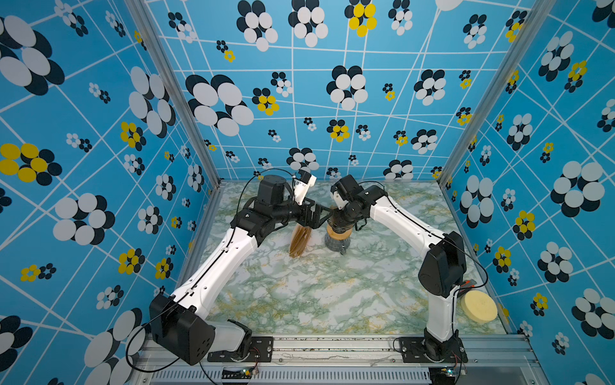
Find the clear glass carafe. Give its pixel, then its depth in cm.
(341, 246), 89.9 cm
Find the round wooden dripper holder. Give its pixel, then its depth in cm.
(339, 236), 90.4 cm
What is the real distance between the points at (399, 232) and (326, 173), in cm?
72.1
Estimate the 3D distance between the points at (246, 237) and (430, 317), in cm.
52.7
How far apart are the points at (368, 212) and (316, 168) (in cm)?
63.5
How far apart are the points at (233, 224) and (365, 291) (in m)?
0.584
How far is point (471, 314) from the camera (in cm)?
79.1
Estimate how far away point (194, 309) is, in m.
0.404
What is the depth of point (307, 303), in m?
0.845
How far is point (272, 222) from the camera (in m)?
0.559
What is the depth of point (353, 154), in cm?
114.5
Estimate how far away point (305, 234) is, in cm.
94.2
